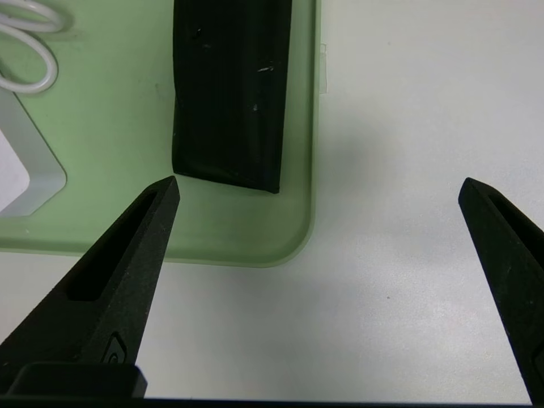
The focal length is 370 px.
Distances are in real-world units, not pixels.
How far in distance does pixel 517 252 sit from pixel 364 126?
6.24 inches

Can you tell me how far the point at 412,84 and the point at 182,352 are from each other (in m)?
0.235

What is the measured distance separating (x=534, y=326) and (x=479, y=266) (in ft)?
0.535

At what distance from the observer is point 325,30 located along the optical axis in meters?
0.228

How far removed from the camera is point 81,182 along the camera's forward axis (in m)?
0.265

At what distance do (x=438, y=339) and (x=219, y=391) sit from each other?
153 millimetres

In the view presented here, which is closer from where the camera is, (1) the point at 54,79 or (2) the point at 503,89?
(2) the point at 503,89

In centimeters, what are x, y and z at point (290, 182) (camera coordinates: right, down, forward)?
(1.2, -1.4, 23.6)

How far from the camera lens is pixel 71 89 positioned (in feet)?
0.855

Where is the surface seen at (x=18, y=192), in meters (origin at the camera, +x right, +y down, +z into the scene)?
(-0.160, -0.007, 0.237)

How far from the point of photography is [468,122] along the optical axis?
0.215 metres

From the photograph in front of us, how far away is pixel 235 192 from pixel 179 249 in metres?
0.056

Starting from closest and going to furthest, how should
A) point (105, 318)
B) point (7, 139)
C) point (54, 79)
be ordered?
point (105, 318) < point (7, 139) < point (54, 79)

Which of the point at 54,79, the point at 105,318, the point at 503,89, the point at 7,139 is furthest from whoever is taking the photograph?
the point at 54,79

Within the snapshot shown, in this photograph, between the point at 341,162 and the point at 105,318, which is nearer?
the point at 105,318

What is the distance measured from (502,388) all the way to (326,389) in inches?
4.31

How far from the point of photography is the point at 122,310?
0.082 metres

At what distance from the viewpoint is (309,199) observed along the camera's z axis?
234 millimetres

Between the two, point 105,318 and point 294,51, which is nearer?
point 105,318

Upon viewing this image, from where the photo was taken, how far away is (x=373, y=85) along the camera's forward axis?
0.736 feet

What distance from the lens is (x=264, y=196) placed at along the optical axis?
0.788 feet

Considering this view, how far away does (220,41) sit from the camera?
200 millimetres

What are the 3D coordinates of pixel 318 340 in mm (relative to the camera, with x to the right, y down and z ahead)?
(31, 90, 242)
